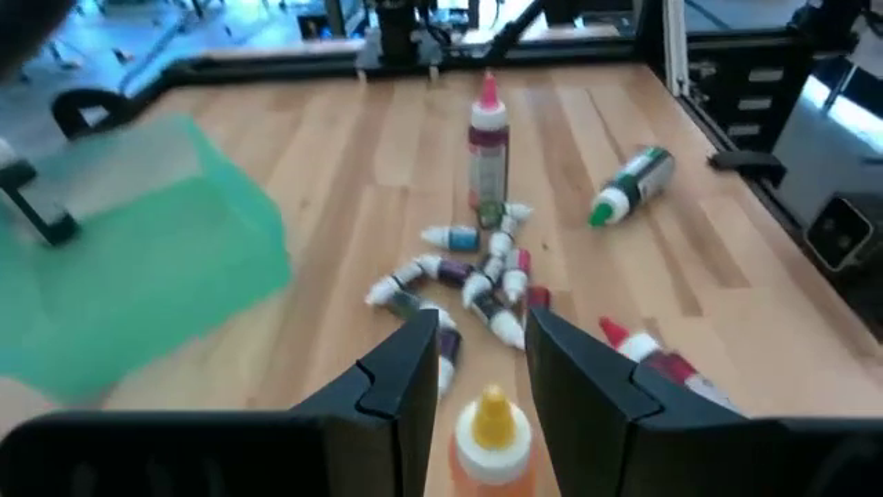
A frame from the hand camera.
Operator: If a curtain were drawn across the photo starting from the left edge, would the placed bottle seen at (639, 181) be hidden before the centre is?
Robot: no
Operator: Which sideways error, left or right from the camera's view, does the gripper have when the placed bottle seen at (639, 181) is the reference?
Robot: left
Operator: Which would a lidar pulse from the camera bounce back from sooner: the orange bottle seen at (491, 453) or the placed bottle seen at (639, 181)?
Robot: the orange bottle
Operator: Rebuilding this photo as paper cutout layers, should the placed bottle seen at (639, 181) be placed in front of the orange bottle seen at (491, 453)?
Robot: no
